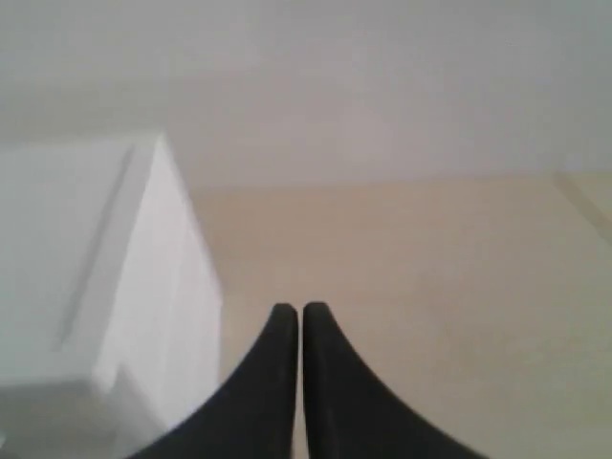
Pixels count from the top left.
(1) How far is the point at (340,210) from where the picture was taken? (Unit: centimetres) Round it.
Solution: 69 centimetres
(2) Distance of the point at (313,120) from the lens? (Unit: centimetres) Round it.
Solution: 68 centimetres
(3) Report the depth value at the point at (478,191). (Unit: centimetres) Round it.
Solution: 71 centimetres
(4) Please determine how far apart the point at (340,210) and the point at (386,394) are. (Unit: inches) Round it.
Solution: 24 inches
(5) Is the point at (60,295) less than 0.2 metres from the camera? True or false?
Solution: false
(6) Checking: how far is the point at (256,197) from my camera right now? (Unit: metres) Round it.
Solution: 0.74 metres
